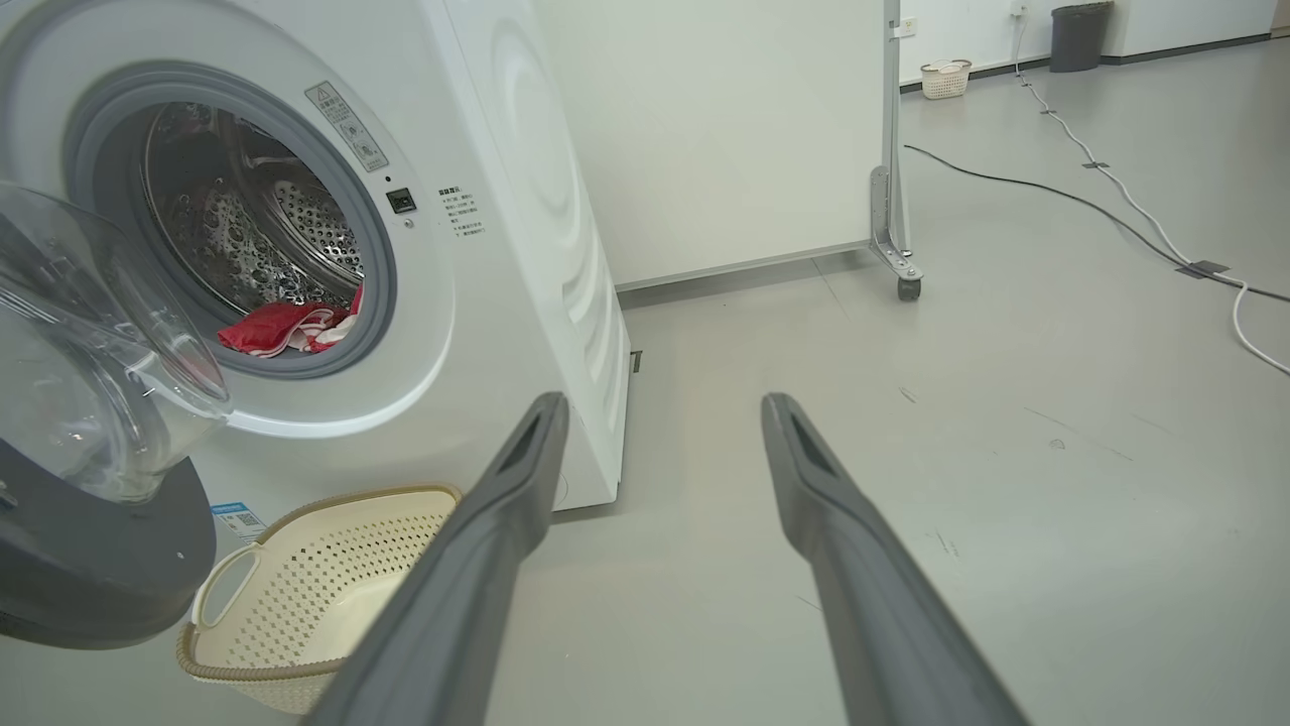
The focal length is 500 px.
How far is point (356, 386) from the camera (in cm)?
56.7
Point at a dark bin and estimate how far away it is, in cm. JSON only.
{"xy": [1068, 28], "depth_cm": 219.8}
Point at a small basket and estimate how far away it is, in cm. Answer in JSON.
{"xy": [947, 72], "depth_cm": 221.0}
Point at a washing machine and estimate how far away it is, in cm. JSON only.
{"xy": [315, 144], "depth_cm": 41.3}
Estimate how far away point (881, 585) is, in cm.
6.3
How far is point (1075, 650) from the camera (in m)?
0.42
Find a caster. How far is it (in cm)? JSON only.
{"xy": [907, 285], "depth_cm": 93.7}
